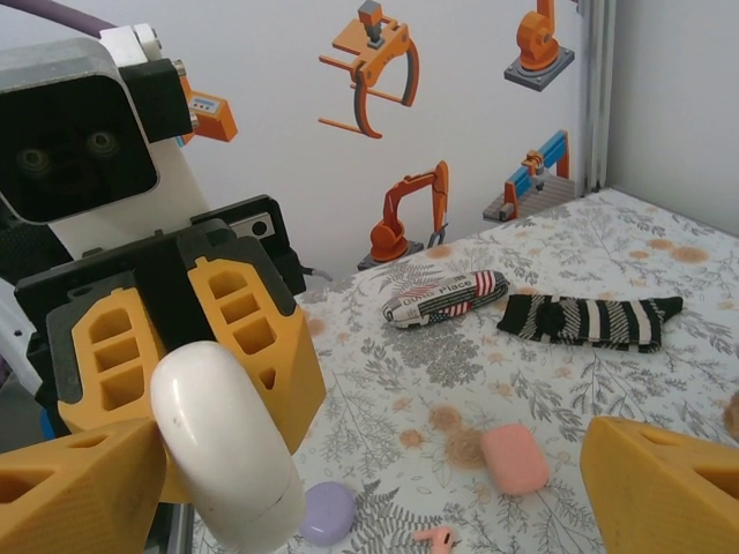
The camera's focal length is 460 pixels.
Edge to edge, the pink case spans 4.4 cm.
